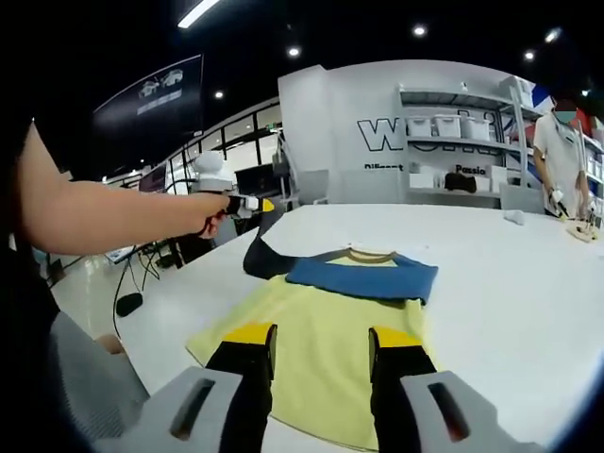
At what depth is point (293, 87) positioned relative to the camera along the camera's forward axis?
2306 millimetres

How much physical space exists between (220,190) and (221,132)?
15.691 feet

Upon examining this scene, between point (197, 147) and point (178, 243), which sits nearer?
point (178, 243)

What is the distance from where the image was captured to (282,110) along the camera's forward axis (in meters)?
2.485

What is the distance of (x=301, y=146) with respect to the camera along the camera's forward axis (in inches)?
100.06

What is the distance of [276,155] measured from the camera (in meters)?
2.602

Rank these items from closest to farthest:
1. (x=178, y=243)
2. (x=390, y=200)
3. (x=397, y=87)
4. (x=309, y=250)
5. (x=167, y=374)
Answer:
(x=167, y=374)
(x=309, y=250)
(x=390, y=200)
(x=397, y=87)
(x=178, y=243)

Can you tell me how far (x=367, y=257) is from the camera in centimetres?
48.2

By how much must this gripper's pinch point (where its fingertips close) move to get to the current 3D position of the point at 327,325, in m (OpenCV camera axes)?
(0.010, 0.081, 0.159)

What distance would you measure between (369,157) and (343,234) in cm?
221.2

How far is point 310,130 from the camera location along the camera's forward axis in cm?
243.8

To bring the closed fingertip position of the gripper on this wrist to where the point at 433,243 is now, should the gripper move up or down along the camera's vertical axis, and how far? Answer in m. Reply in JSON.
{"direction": "up", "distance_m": 0.035}

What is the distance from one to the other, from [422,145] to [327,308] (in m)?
2.617

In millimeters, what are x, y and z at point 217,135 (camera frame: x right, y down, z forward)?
(-2323, -2464, 3985)

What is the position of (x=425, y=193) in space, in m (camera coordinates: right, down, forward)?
(1.378, -0.530, 2.148)

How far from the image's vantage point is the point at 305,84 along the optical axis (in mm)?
2224

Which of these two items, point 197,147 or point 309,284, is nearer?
point 309,284

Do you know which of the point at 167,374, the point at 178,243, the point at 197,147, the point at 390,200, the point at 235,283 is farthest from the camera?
the point at 197,147

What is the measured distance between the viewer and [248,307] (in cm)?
34.6

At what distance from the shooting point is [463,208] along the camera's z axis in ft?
2.727

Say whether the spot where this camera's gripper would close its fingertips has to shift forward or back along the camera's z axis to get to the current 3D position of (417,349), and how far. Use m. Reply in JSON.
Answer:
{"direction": "back", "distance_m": 0.056}

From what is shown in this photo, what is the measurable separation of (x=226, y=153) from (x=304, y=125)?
253.6 centimetres

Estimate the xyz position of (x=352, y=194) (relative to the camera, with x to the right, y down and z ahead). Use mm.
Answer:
(287, -307, 1420)

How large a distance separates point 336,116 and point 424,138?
4.427 ft

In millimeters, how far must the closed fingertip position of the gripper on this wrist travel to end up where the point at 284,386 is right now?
145

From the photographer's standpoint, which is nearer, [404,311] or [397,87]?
[404,311]

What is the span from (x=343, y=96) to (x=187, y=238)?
295.8cm
